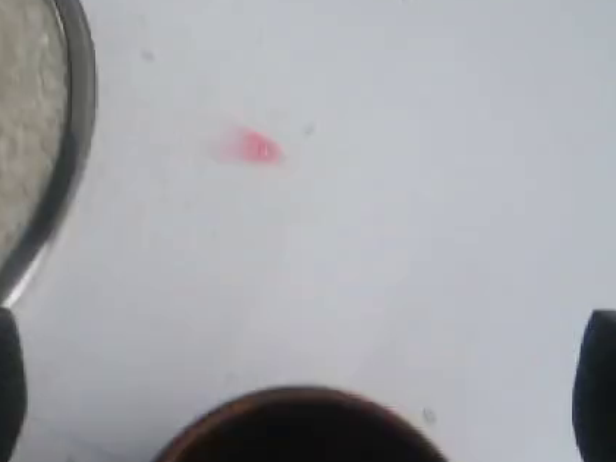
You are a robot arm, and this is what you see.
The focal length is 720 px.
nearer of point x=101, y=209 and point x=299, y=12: point x=101, y=209
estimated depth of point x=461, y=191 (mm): 245
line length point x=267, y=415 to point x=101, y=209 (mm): 127
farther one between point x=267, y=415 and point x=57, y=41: point x=57, y=41
